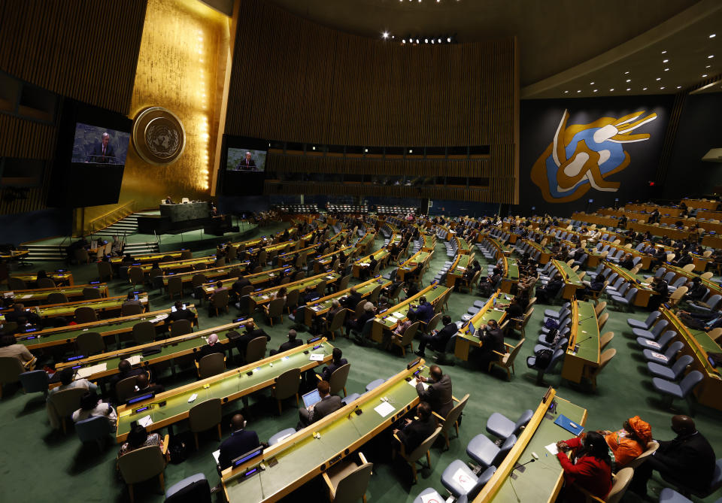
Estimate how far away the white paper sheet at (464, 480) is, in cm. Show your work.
Opposite edges: (455, 471), (472, 488)
Real size: about 26.0 cm
Size in pixels = sqrt((472 - 455)^2 + (488 - 471)^2) = 24 px
Focal length: about 310 px
Distance from the camera = focal length * real size / size in pixels = 310 * 26.0 / 24 = 335.8 cm
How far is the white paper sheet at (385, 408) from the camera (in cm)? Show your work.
Opposite edges: (378, 413), (391, 404)
Real size: about 21.6 cm
Size in pixels = sqrt((391 - 378)^2 + (413 - 404)^2) = 16 px
Distance from the camera = focal length * real size / size in pixels = 310 * 21.6 / 16 = 418.5 cm
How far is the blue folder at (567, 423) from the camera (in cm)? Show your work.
Opposite edges: (556, 418), (581, 433)
Real size: about 36.1 cm
Size in pixels = sqrt((581 - 556)^2 + (433 - 418)^2) = 29 px
Distance from the camera = focal length * real size / size in pixels = 310 * 36.1 / 29 = 385.9 cm
